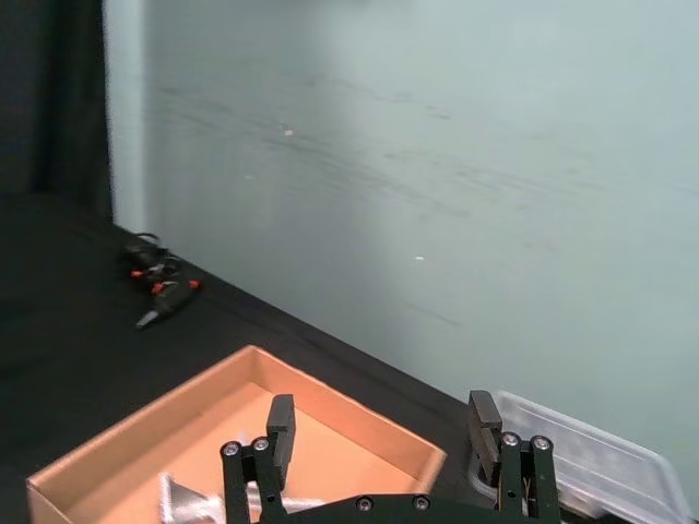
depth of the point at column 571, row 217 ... 0.61 m
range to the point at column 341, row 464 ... 0.36 m
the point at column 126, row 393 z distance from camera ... 0.38 m
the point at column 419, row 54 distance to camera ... 0.67 m
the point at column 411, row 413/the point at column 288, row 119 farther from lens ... the point at column 288, row 119
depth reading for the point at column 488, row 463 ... 0.14 m
